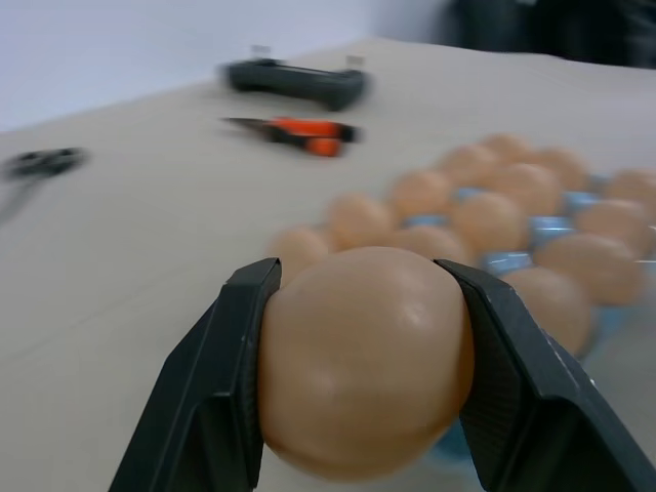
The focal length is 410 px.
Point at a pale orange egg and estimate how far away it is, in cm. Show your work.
Pixel: (361, 365)
Edges: (262, 353), (458, 373)
Size in the image = √((458 - 262)² + (373 - 353)²) = 197 px
True size ≈ 3.5 cm
Distance from the camera = focal length · true size / size in the image = 410 · 3.5 / 197 = 7.3 cm
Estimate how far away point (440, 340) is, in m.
0.071
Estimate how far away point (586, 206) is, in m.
0.224
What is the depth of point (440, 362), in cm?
6.9
